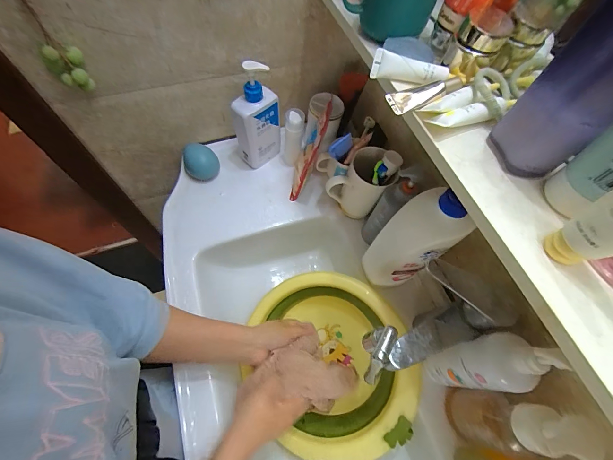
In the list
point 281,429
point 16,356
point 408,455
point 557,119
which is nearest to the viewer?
point 16,356

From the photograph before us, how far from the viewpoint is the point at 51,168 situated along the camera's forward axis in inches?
64.19

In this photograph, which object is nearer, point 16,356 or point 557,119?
point 16,356

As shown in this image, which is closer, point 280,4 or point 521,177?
point 521,177

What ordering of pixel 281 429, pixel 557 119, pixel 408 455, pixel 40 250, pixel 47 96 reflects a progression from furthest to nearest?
pixel 408 455, pixel 47 96, pixel 281 429, pixel 40 250, pixel 557 119

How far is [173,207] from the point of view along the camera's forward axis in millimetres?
544

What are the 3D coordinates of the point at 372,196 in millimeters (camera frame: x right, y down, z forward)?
(117, -61, 523)

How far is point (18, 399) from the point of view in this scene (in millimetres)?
178

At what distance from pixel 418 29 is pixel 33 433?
1.664 feet

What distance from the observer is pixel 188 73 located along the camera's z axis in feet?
1.56

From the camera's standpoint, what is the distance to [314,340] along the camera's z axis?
0.48 metres

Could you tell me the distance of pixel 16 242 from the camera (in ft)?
0.80

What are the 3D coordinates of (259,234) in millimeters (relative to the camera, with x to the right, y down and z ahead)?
(-92, 8, 561)

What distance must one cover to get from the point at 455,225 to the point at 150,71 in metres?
0.51

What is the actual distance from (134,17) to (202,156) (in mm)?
229

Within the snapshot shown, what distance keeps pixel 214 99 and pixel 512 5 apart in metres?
0.46

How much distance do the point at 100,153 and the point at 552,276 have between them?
702 millimetres

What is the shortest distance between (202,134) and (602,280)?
62.8 cm

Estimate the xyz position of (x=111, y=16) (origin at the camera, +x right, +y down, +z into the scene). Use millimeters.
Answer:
(-261, -284, 371)

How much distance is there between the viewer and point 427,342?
1.182 feet

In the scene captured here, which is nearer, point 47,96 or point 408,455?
point 47,96

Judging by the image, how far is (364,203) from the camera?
546mm

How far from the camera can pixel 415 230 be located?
0.38 m
